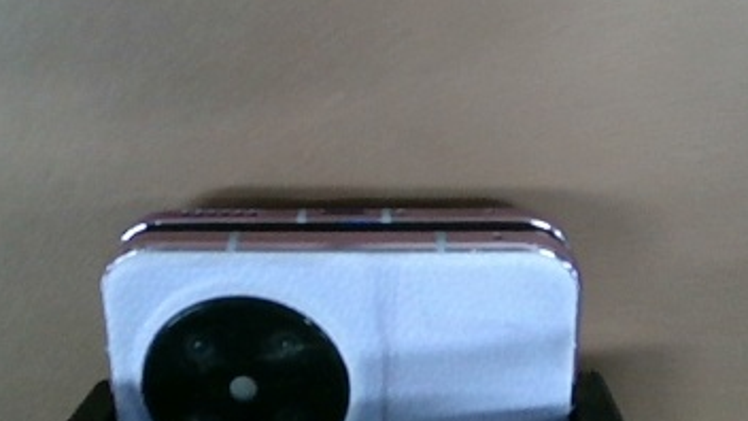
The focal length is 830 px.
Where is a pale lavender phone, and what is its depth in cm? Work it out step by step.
Position in the image: (347, 394)
Endpoints: (117, 407), (568, 407)
Size in the image = 568 - 117 = 451 px
Physical size ≈ 7.3 cm
Depth = focal length · physical size / size in the image = 830 · 7.3 / 451 = 13.4 cm
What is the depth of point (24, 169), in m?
0.15
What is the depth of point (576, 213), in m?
0.15
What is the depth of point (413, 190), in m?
0.15
